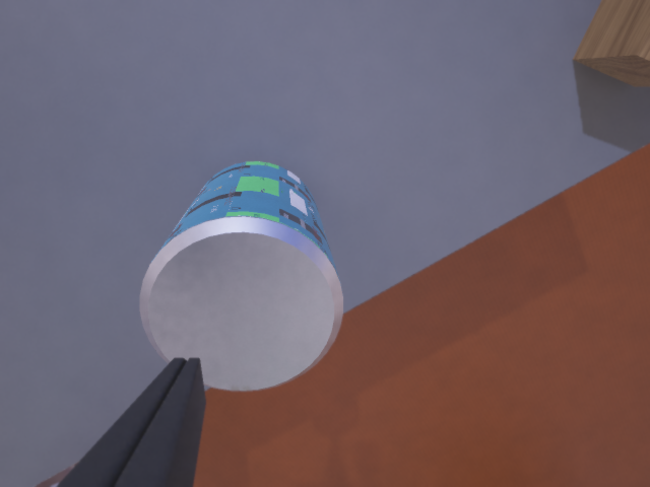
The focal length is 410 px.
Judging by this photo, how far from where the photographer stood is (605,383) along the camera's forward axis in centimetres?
117.9

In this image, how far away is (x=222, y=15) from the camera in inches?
8.16

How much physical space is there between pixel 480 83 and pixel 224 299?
18.9cm

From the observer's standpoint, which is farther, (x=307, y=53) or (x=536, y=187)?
(x=536, y=187)

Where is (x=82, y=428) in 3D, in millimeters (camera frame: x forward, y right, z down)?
(292, -173, 133)

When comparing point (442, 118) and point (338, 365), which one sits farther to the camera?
point (338, 365)

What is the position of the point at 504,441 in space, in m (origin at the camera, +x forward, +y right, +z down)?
(1.225, 0.537, 0.595)

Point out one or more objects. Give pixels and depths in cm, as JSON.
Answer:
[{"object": "can", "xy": [246, 282], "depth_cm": 14.3}]

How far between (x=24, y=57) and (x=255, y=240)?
17.1 cm

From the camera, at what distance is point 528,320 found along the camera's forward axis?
3.498ft

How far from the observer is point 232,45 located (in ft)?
0.70

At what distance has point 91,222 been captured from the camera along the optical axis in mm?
239

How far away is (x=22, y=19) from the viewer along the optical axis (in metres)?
0.20

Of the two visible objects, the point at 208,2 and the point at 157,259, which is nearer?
the point at 157,259

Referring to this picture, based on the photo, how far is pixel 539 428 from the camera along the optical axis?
4.002ft

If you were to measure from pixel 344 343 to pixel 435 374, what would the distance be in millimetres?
276

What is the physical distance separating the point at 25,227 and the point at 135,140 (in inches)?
3.31

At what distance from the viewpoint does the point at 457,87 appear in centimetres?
23.3
